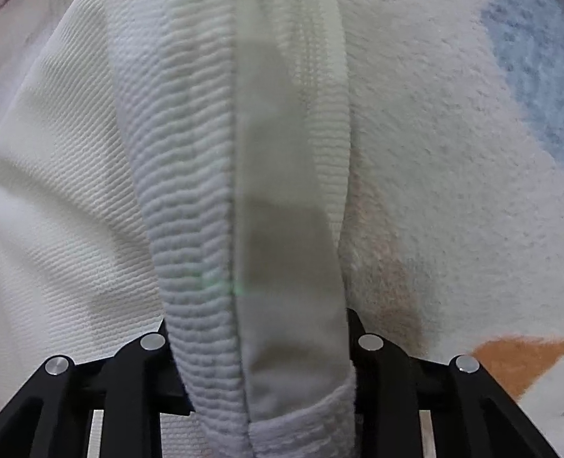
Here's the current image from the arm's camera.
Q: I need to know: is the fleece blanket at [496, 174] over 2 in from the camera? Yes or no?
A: yes
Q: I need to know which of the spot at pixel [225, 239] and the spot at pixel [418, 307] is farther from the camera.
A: the spot at pixel [418, 307]
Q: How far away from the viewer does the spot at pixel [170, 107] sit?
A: 2.8 in
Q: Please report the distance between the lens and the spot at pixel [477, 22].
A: 3.7 in
